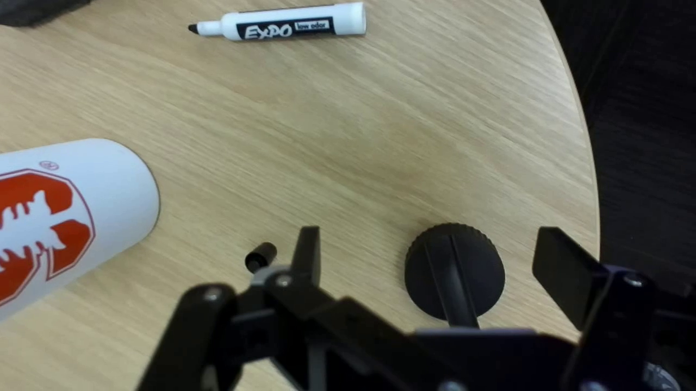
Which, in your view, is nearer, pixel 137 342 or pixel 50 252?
pixel 50 252

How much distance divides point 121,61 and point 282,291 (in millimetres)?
263

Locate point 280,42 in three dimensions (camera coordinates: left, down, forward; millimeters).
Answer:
(48, -104, 268)

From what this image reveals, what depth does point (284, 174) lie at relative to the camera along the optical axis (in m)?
0.294

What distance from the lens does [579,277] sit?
128 mm

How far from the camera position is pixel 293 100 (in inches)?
10.95

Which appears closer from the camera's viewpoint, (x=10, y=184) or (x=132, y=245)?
(x=10, y=184)

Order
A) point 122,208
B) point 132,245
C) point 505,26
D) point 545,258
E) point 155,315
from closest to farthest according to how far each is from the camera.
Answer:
point 545,258, point 505,26, point 122,208, point 132,245, point 155,315

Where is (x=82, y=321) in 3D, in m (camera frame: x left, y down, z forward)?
(0.246, 0.114, 0.365)

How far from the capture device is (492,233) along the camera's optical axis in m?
0.284

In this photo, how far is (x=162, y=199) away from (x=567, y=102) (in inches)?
11.81

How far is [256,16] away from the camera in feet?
0.824

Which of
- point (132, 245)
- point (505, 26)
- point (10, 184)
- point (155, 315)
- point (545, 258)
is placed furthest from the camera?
point (155, 315)

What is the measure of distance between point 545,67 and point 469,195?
0.093 meters

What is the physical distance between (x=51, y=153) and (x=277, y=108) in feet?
0.478

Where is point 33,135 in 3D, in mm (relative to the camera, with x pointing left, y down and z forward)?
(253, -49, 318)

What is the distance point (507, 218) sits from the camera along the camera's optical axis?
0.279 metres

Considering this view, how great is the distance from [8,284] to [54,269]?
2.7 centimetres

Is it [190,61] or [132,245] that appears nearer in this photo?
[190,61]

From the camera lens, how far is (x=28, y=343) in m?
0.383

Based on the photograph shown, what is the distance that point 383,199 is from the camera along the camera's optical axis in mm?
288

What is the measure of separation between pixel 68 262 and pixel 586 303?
0.873ft

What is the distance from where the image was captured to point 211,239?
0.319 metres
